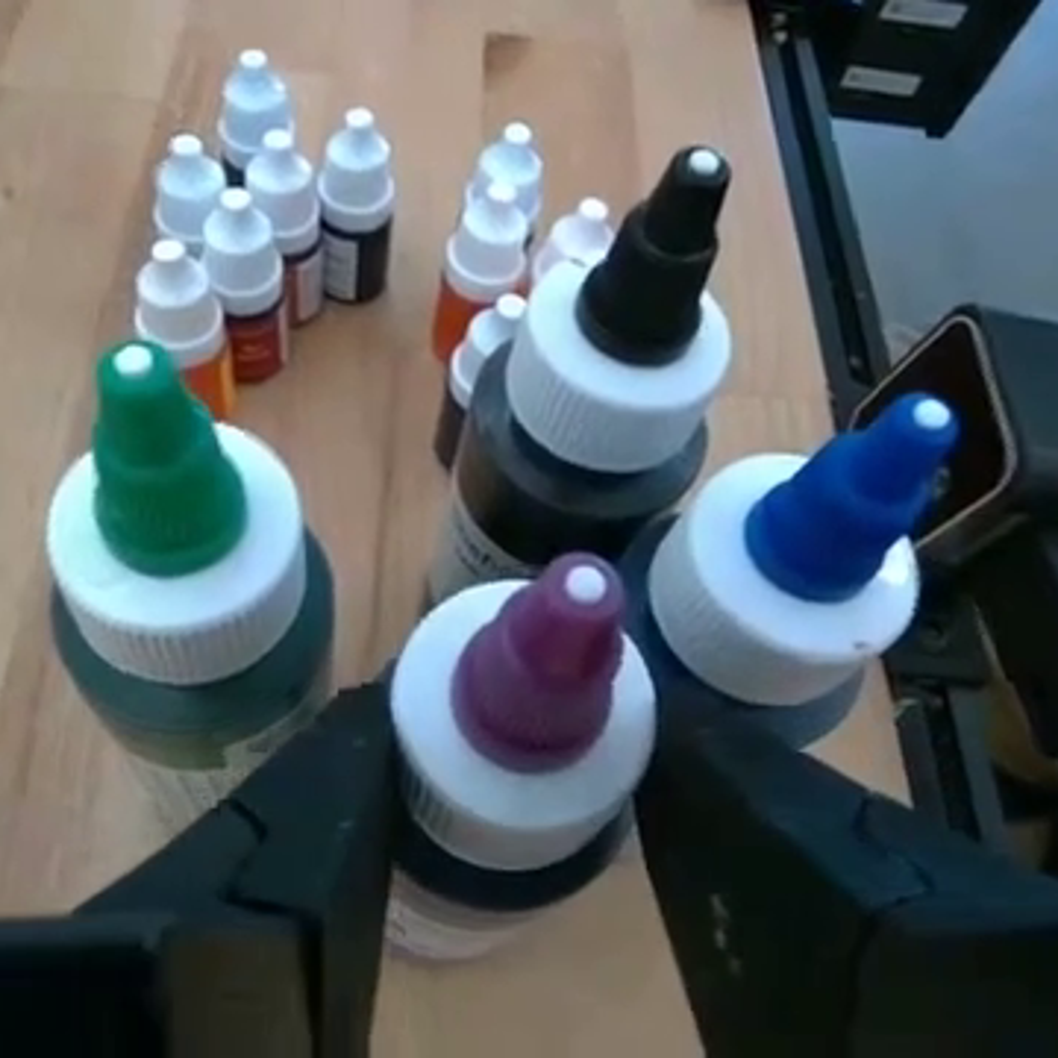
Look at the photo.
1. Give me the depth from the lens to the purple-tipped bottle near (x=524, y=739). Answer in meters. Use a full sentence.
The z-distance from the camera to the purple-tipped bottle near (x=524, y=739) is 0.086 m.
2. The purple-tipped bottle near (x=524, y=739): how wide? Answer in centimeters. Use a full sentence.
To fit around the purple-tipped bottle near (x=524, y=739), the fingers should spread 2.3 cm.
